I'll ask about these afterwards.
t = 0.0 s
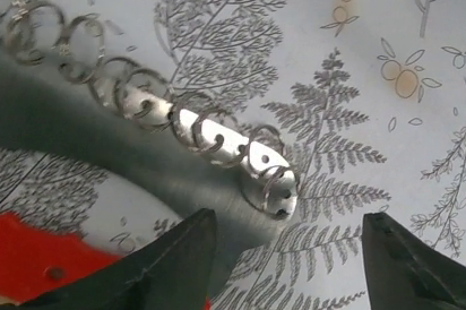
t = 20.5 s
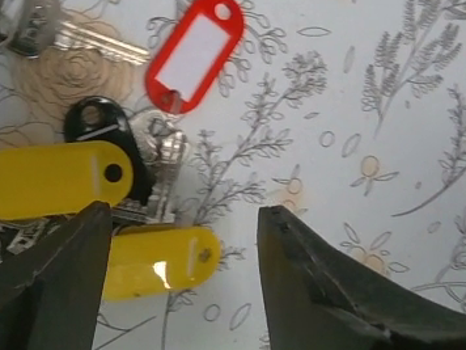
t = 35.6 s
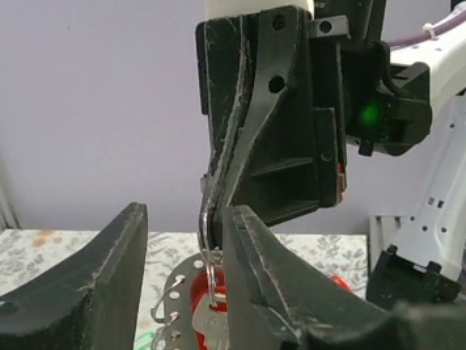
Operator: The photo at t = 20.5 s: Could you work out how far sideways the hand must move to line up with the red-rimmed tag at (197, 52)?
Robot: Right 0.5 centimeters.
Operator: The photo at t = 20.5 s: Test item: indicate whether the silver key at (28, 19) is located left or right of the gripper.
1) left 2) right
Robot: 1
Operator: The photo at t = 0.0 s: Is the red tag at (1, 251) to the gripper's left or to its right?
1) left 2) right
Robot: 1
